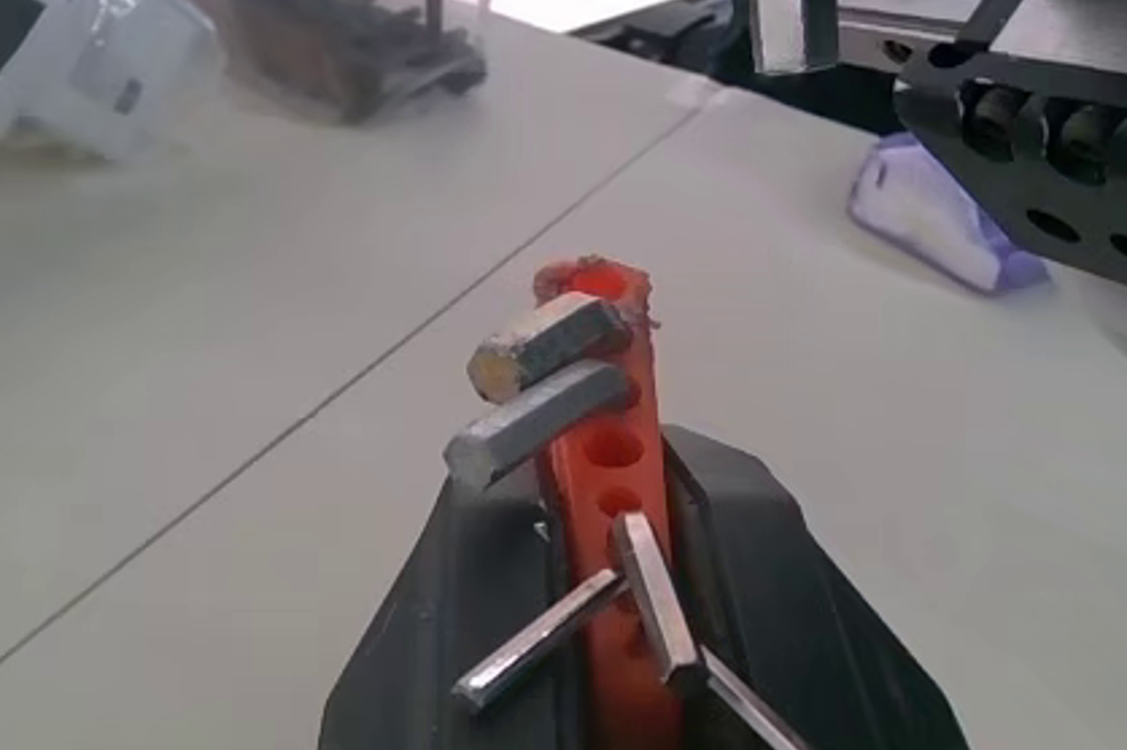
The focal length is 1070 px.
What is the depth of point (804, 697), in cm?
6.2
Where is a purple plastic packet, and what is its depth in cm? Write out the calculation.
Pixel: (907, 198)
Opposite edges: (867, 162), (1003, 293)
Span in pixels = sqrt((1003 - 867)**2 + (293 - 162)**2) = 189 px
Physical span ~ 9.6 cm
Distance = focal length * physical span / span in pixels = 1070 * 9.6 / 189 = 54.3 cm
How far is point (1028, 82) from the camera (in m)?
0.098
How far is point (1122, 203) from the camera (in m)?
0.094
